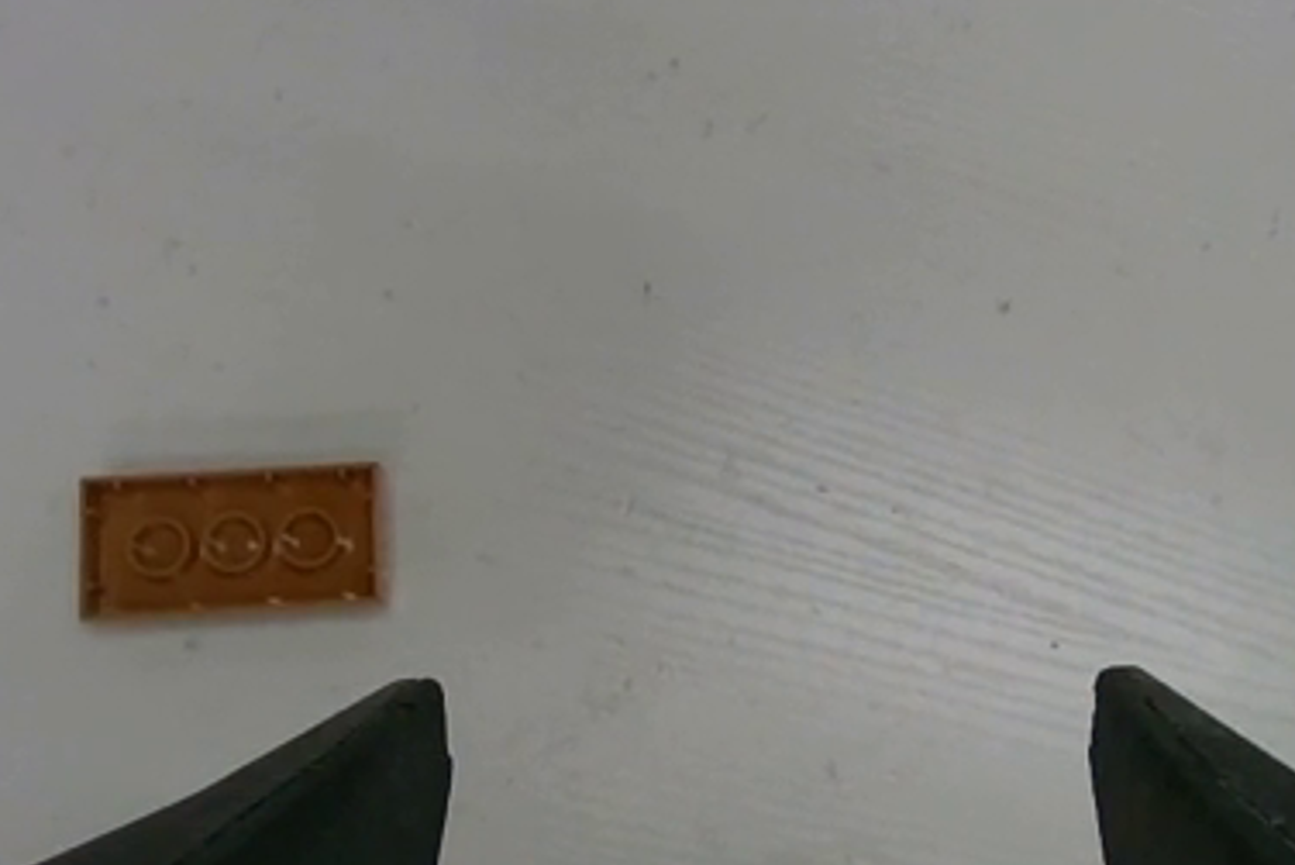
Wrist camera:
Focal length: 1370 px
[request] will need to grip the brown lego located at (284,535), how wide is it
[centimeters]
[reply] 3.0 centimeters
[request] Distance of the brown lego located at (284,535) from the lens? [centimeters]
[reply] 29.7 centimeters
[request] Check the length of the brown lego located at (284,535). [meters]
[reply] 0.064 meters
